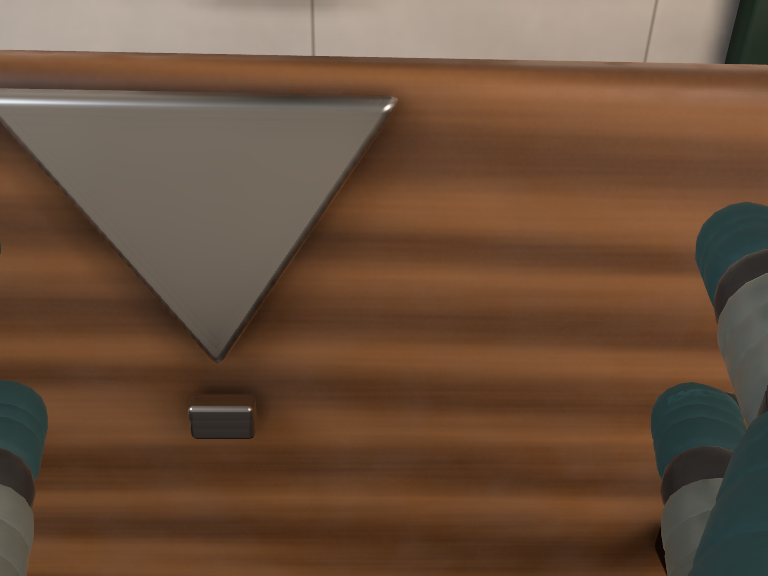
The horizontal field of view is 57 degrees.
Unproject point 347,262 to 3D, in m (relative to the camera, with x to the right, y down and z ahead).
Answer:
(-0.018, -0.013, 0.348)

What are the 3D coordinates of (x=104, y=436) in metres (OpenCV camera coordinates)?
(-0.157, 0.083, 0.397)

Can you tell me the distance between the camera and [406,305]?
1.184 feet

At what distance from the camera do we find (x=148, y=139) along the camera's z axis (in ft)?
0.988

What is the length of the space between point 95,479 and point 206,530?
0.240 feet

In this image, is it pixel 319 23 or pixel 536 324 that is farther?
pixel 319 23

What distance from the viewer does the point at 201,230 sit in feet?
1.056

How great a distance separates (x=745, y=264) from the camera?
0.100 meters

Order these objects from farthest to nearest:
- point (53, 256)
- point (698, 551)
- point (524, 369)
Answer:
1. point (524, 369)
2. point (53, 256)
3. point (698, 551)

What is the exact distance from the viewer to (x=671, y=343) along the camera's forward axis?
0.376 m

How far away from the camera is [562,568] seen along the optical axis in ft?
1.505

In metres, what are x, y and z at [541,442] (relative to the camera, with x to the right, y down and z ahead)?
(0.091, 0.089, 0.407)

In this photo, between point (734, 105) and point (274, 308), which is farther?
point (274, 308)

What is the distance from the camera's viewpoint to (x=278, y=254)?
329mm

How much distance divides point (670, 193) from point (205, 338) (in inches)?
9.26

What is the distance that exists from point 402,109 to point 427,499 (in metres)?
0.236

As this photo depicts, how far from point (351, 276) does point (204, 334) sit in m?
0.078

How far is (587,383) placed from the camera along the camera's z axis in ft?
1.272

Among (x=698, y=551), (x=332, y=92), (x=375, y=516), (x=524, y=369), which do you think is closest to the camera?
(x=698, y=551)

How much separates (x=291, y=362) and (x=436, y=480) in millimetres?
118

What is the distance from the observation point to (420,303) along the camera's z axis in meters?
0.361

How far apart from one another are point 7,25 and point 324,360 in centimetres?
92.4

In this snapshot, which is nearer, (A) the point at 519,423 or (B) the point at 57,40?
(A) the point at 519,423
